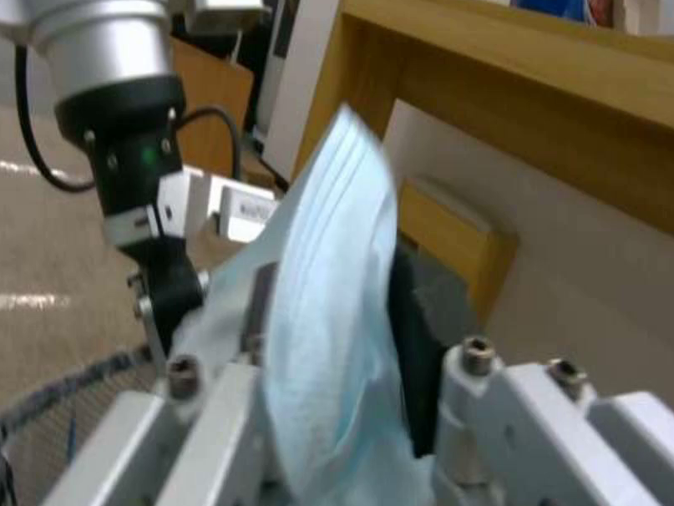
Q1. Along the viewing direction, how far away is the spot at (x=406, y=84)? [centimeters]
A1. Estimated at 167.0 cm.

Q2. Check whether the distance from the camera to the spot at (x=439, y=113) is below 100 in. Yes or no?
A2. Yes.

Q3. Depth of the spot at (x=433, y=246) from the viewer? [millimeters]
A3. 1379 mm or so.

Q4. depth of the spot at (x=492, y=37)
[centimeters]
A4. Its depth is about 102.9 cm.

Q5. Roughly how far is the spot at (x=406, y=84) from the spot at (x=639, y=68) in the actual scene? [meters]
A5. Around 0.918 m, point to point.

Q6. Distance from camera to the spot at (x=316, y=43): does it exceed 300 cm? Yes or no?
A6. No.

